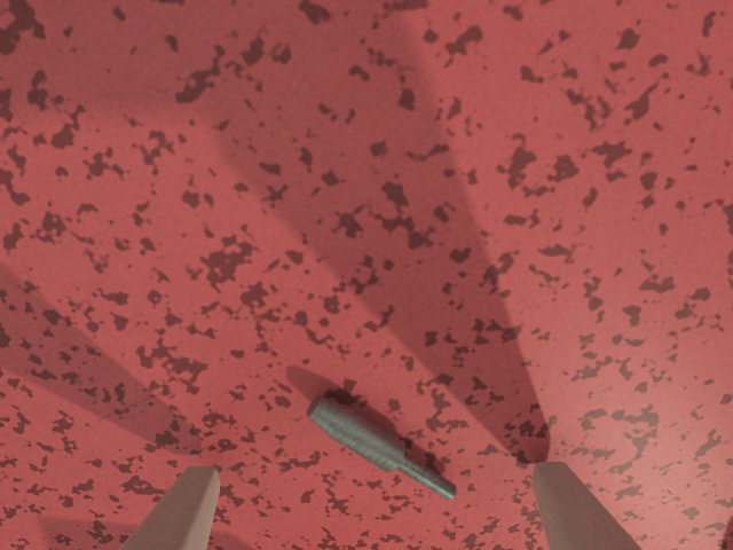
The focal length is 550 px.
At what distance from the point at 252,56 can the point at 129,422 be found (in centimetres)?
8.7

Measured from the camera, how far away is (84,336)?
0.116 meters

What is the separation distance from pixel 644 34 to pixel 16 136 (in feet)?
0.350

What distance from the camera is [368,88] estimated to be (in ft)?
0.298

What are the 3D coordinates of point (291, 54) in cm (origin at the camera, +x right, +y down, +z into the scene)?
(-1.2, -3.6, 8.9)

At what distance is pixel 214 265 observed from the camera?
0.351 ft

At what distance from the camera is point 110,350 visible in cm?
11.7

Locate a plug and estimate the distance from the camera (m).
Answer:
[373, 444], 0.118 m

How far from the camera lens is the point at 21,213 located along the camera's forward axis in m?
0.103

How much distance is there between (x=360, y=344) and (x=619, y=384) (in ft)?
0.185

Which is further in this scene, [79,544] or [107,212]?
[79,544]

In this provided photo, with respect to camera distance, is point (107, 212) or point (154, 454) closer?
point (107, 212)

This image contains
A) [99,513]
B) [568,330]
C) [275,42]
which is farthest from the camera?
[99,513]

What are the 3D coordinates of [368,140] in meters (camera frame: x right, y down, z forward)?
(0.000, -0.023, 0.095)

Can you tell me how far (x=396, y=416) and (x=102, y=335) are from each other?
66 millimetres

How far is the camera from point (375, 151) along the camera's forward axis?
96 mm

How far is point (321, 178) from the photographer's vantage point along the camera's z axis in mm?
98

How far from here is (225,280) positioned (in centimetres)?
10.8
